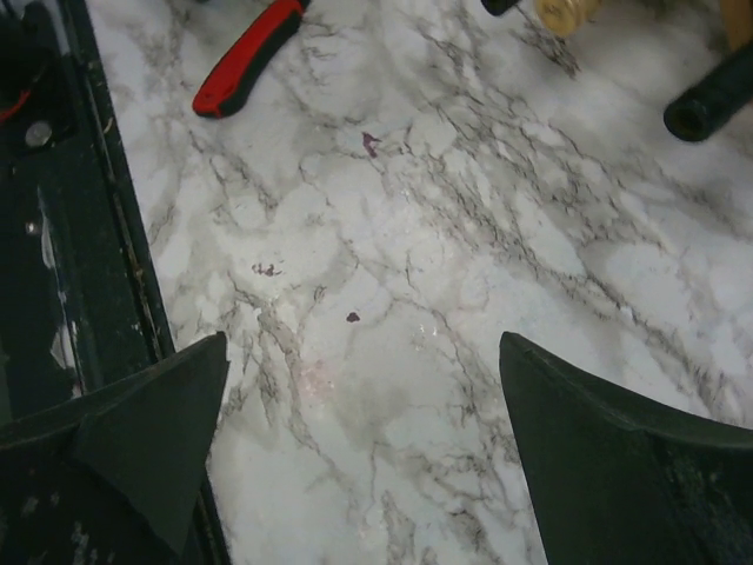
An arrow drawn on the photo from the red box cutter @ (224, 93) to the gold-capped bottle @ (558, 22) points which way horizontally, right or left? right
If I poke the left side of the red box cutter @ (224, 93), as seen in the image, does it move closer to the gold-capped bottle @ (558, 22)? yes
